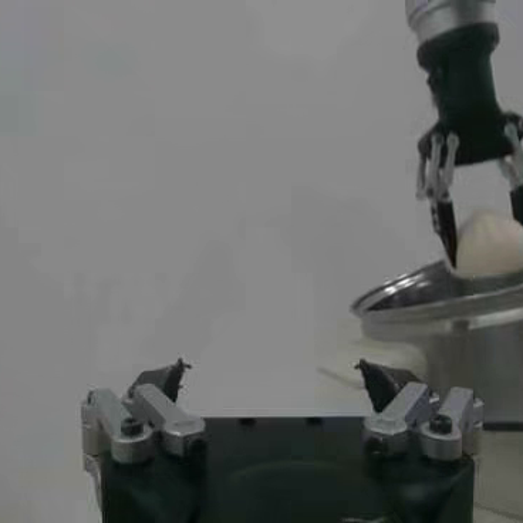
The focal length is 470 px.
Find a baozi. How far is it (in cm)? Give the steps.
Position in the image: (493, 243)
Edge pixels: (492, 276), (500, 214)
Span in pixels = √((500 − 492)² + (276 − 214)²) = 63 px
Physical span ≈ 5.0 cm
Distance = focal length × physical span / span in pixels = 470 × 5.0 / 63 = 37.3 cm
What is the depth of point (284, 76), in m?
0.62
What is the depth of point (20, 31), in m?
0.58
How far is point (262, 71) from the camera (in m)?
0.62
